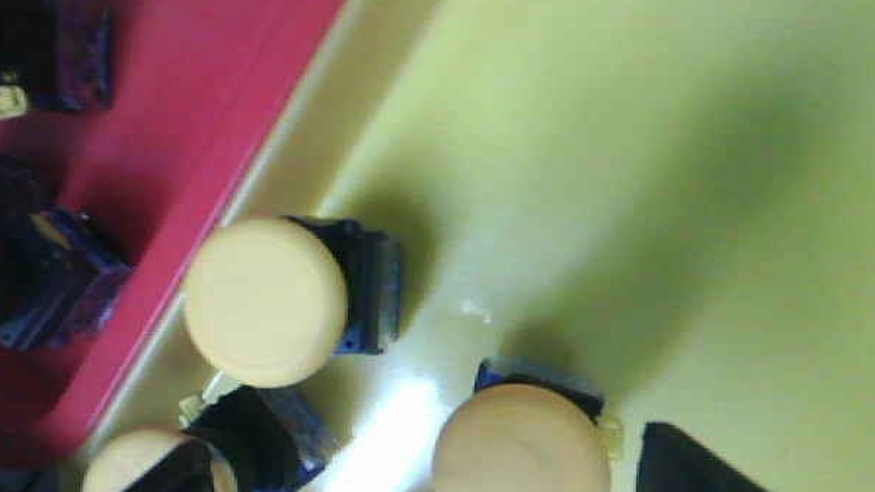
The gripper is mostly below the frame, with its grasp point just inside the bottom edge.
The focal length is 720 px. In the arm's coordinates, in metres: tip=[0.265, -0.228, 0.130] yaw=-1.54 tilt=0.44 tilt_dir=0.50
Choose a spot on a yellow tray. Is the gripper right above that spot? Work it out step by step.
Yellow tray: at (622, 159)
Going straight down, the gripper lands at: (483, 433)
Offset right in the picture: about 0.036 m
Offset up in the picture: about 0.073 m
Picture right, in the arm's axes = (cos(yaw), sin(yaw)) = (cos(-1.54), sin(-1.54)) = (0.031, -1.000)
Picture up, in the arm's axes = (-sin(yaw), cos(yaw)) = (1.000, 0.031)
Move = offset right * picture right + offset up * picture up = 0.036 * (0.031, -1.000) + 0.073 * (1.000, 0.031) = (0.074, -0.034) m
Target = tip + move = (0.265, -0.228) + (0.074, -0.034) = (0.339, -0.262) m
Distance to move = sqrt(0.074^2 + (-0.034)^2) = 0.081 m
Lined up (within 0.02 m)? 0.081 >= 0.02, so no
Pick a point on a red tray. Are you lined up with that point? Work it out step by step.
Red tray: at (217, 38)
Going straight down, the gripper lands at: (483, 433)
Offset right in the picture: about -0.091 m
Offset up in the picture: about 0.121 m
Picture right, in the arm's axes = (cos(yaw), sin(yaw)) = (cos(-1.54), sin(-1.54)) = (0.031, -1.000)
Picture up, in the arm's axes = (-sin(yaw), cos(yaw)) = (1.000, 0.031)
Move = offset right * picture right + offset up * picture up = -0.091 * (0.031, -1.000) + 0.121 * (1.000, 0.031) = (0.118, 0.095) m
Target = tip + move = (0.265, -0.228) + (0.118, 0.095) = (0.383, -0.133) m
Distance to move = sqrt(0.118^2 + 0.095^2) = 0.151 m
Lined up (within 0.02 m)? 0.151 >= 0.02, so no
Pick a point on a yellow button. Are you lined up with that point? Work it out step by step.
Yellow button: at (521, 479)
Going straight down, the gripper lands at: (483, 433)
Offset right in the picture: about 0.009 m
Offset up in the picture: about -0.010 m
Picture right, in the arm's axes = (cos(yaw), sin(yaw)) = (cos(-1.54), sin(-1.54)) = (0.031, -1.000)
Picture up, in the arm's axes = (-sin(yaw), cos(yaw)) = (1.000, 0.031)
Move = offset right * picture right + offset up * picture up = 0.009 * (0.031, -1.000) + (-0.010) * (1.000, 0.031) = (-0.010, -0.009) m
Target = tip + move = (0.265, -0.228) + (-0.010, -0.009) = (0.255, -0.237) m
Distance to move = sqrt((-0.010)^2 + (-0.009)^2) = 0.013 m
Lined up (within 0.02 m)? 0.013 < 0.02, so yes
